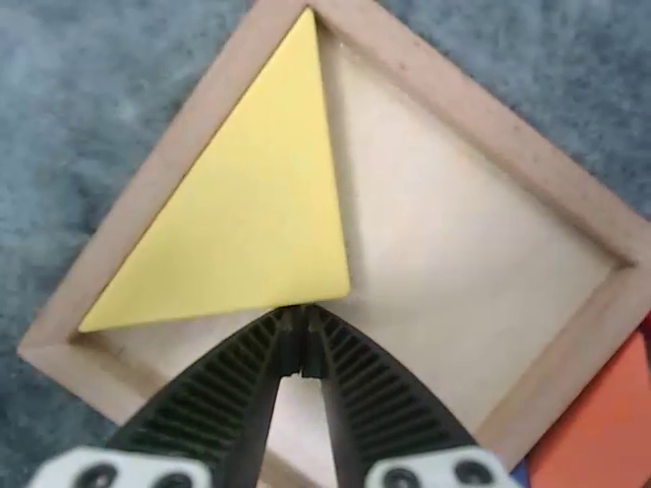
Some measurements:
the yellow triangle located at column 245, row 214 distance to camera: 4.5 inches.
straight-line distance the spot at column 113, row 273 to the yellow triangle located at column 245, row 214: 1.5 inches.
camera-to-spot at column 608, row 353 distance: 4.5 inches.
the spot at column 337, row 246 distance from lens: 4.5 inches.
